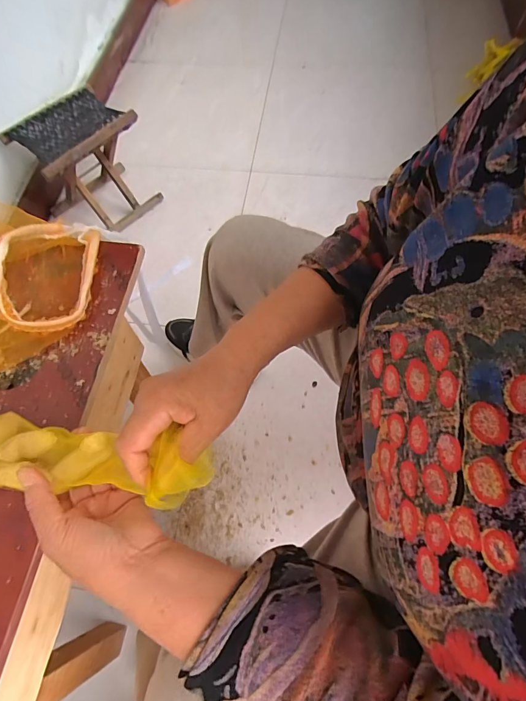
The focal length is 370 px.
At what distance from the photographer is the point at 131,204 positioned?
115.4 centimetres

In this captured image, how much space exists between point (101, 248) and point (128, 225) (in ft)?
2.550

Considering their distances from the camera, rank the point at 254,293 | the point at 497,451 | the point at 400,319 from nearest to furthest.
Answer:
1. the point at 497,451
2. the point at 400,319
3. the point at 254,293

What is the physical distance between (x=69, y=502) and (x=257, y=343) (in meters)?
0.215

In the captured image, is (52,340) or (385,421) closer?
(385,421)

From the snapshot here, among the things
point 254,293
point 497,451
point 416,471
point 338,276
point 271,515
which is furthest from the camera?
point 271,515

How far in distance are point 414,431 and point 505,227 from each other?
11.6 centimetres

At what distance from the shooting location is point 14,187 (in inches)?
44.09

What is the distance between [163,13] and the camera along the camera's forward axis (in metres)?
1.825

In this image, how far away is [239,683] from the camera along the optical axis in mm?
228

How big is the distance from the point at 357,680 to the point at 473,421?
0.176m

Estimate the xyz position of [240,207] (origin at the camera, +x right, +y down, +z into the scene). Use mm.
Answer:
(-76, -476, 1247)

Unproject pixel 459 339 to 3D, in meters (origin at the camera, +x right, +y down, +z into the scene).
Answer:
(0.103, -0.005, 0.200)

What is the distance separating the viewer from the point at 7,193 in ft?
3.678

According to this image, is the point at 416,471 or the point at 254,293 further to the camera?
the point at 254,293

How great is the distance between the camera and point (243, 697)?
0.742ft

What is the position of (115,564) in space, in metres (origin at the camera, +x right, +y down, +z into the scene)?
(-0.101, 0.147, 0.249)

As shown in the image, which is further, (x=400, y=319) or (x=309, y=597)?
(x=309, y=597)

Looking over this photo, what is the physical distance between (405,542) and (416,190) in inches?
9.48

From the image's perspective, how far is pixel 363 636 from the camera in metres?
0.250

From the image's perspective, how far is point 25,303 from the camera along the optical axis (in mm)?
443

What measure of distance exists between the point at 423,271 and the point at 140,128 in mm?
1579

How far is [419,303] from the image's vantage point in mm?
227
